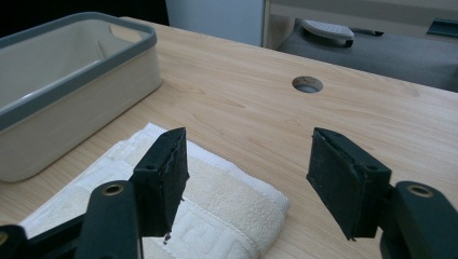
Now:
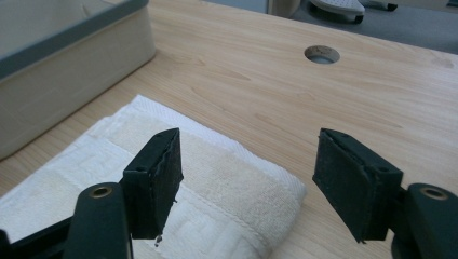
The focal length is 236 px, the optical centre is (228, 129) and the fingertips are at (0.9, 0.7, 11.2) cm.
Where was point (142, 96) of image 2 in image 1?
[151, 123]
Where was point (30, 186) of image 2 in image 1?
[63, 200]
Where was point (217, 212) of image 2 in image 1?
[216, 220]
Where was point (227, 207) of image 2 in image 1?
[223, 216]
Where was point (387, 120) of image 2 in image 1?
[361, 143]
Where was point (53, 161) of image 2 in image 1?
[78, 179]
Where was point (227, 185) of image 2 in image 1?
[224, 198]
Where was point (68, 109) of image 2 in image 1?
[86, 134]
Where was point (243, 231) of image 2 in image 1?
[237, 236]
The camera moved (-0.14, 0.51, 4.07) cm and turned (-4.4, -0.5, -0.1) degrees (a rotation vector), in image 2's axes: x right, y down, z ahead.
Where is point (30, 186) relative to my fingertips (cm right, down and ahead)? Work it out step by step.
Same point in image 1: (63, 200)
Lens distortion: small
With the camera's turn undone = (63, 200) rotated by (4.4, 0.5, 0.1) degrees = (69, 180)
Disparity in x = 69 - 30 = 39 px
Pixels from centre = 69 - 228 = -159 px
Depth = (focal length * move right - pixels from centre * move ahead) / disparity = (236 * (-0.14) - (-159) * 4.07) / 39 = (-33.04 - (-647.13)) / 39 = 614.09 / 39 = 15.7 cm
Right of the camera = (x - centre x) * depth / focal length = (30 - 228) * 15.7 / 236 = -13.2 cm
Down from the camera = (y - centre y) * depth / focal length = (186 - 129) * 15.7 / 236 = 3.8 cm
From the fingertips = (right, down, depth) - fingertips = (-13.2, 3.8, 15.7) - (0.9, 0.7, 11.2) = (-14.1, 3.1, 4.5) cm
Between the fingers? no
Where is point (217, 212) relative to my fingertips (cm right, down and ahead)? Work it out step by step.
Same point in image 1: (216, 220)
Lens distortion: small
With the camera's turn undone = (216, 220) rotated by (4.4, 0.5, 0.1) degrees = (218, 200)
Disparity in y = 200 - 212 = -12 px
Pixels from centre = 200 - 129 = 71 px
Depth = (focal length * move down - pixels from centre * move ahead) / disparity = (236 * 0.51 - 71 * 4.07) / (-12) = (120.36 - 288.97) / (-12) = -168.61 / (-12) = 14.1 cm
Right of the camera = (x - centre x) * depth / focal length = (217 - 228) * 14.1 / 236 = -0.7 cm
Down from the camera = (y - centre y) * depth / focal length = (212 - 129) * 14.1 / 236 = 5.0 cm
From the fingertips = (right, down, depth) - fingertips = (-0.7, 5.0, 14.1) - (0.9, 0.7, 11.2) = (-1.6, 4.3, 2.9) cm
Between the fingers? no
